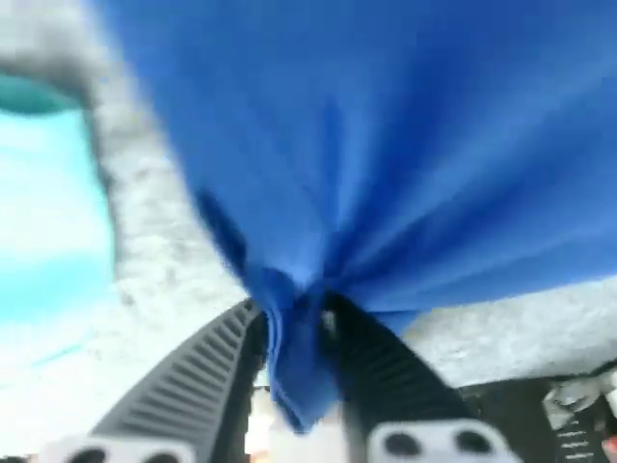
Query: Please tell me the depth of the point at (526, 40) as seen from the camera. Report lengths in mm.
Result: I'd estimate 94 millimetres.
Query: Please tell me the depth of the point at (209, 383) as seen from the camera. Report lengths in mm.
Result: I'd estimate 90 millimetres.
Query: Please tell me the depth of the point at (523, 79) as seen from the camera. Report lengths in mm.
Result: I'd estimate 99 millimetres.
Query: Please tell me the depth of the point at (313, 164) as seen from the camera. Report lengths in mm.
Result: I'd estimate 108 millimetres.
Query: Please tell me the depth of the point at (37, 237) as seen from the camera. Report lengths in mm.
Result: I'd estimate 116 millimetres.
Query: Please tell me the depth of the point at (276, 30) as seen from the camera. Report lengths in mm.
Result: I'd estimate 86 millimetres.
